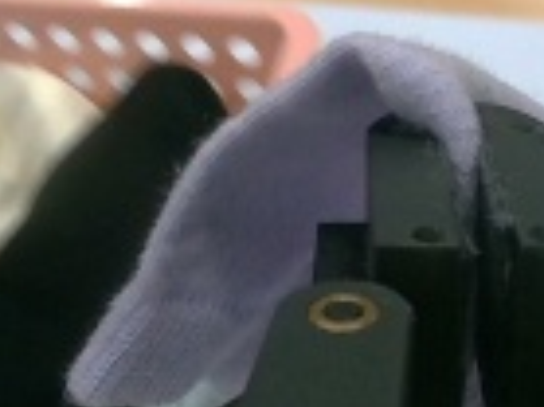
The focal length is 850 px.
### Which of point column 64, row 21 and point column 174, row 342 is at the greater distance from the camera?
point column 64, row 21

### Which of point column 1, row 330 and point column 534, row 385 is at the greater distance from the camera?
point column 1, row 330

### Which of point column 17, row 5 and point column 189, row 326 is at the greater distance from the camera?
point column 17, row 5

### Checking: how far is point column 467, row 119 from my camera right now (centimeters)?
10 centimeters

